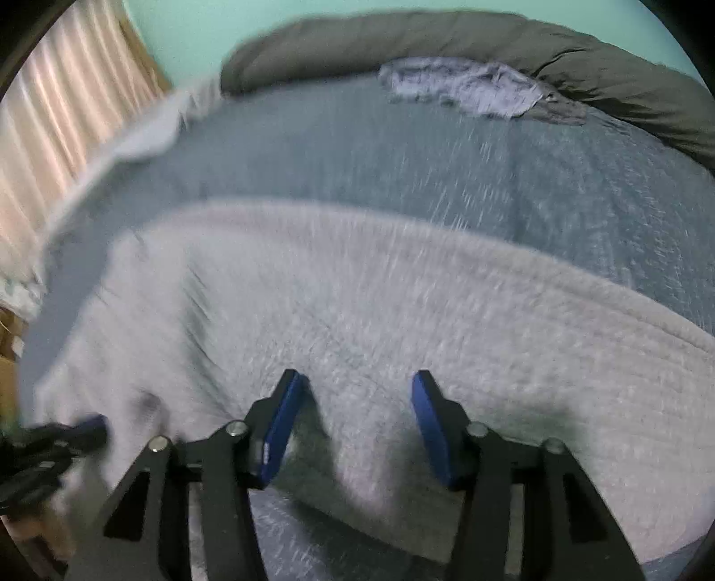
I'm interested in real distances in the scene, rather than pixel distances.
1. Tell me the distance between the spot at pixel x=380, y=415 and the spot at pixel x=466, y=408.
Around 3.8 cm.
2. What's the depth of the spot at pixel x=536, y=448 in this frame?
Approximately 6.5 cm.
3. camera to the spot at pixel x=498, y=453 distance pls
I'd say 6.3 cm.
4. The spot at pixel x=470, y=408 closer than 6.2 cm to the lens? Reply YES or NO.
NO
